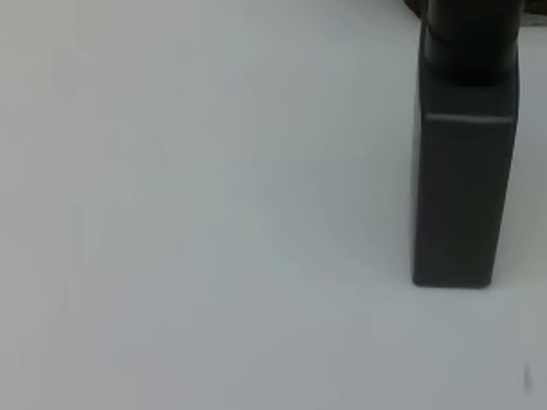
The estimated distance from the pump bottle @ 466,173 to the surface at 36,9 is 28.4 cm.
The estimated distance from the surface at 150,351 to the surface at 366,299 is 8.8 cm.
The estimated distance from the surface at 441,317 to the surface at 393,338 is 2.2 cm.
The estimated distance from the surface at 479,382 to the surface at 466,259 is 4.7 cm.
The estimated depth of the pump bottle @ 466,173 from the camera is 37.8 cm.
